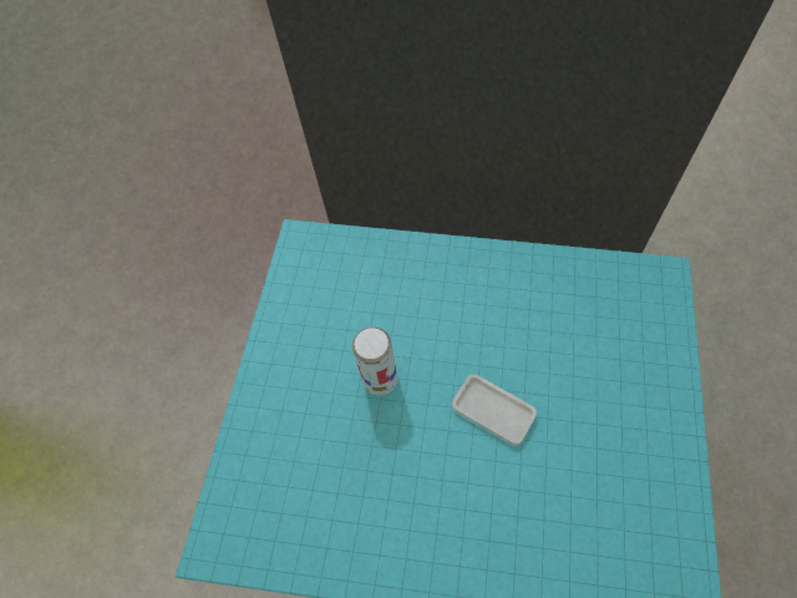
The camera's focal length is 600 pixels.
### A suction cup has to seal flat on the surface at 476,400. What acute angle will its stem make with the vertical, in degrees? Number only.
0

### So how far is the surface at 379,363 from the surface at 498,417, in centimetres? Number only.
21

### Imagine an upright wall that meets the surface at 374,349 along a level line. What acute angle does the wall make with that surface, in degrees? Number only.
90

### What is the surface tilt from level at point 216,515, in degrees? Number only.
0

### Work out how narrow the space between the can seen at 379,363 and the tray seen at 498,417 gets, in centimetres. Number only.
9

